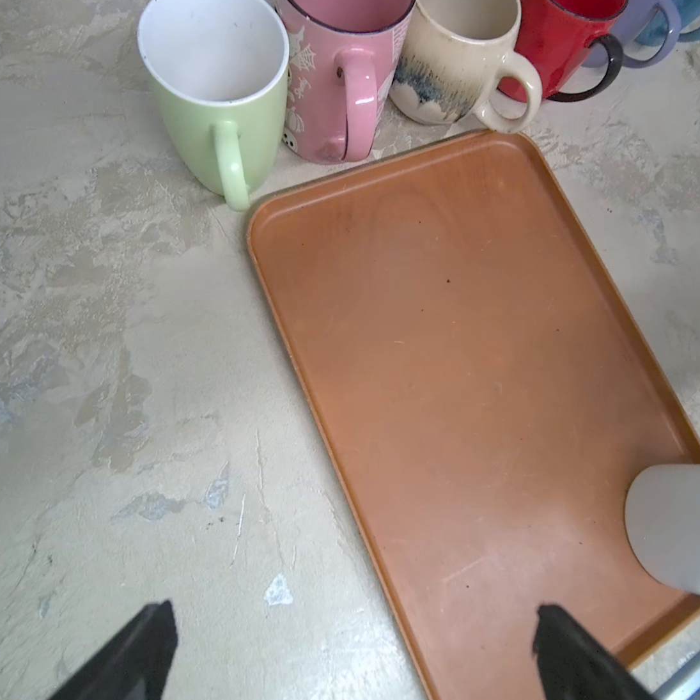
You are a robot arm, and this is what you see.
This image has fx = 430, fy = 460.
The TCP must translate sideways to align with the tray near (496,408), by 110 mm to the right.
The gripper-frame move from the fingertips to the red mug near (568,16) is 167 mm to the right, 149 mm up and 328 mm forward.
The axial distance from the jaws to the tray near (496,408) is 204 mm.
